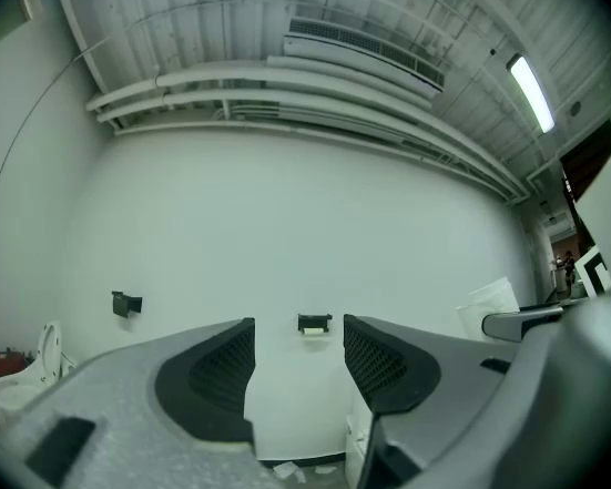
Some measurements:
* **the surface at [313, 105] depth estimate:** 103.4 centimetres
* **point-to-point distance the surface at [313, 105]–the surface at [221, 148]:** 79.9 centimetres
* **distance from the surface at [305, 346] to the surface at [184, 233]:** 101.1 centimetres
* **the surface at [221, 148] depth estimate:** 112.7 centimetres
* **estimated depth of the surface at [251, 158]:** 115.3 centimetres
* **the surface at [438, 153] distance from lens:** 157.0 centimetres
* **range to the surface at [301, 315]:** 91.3 centimetres
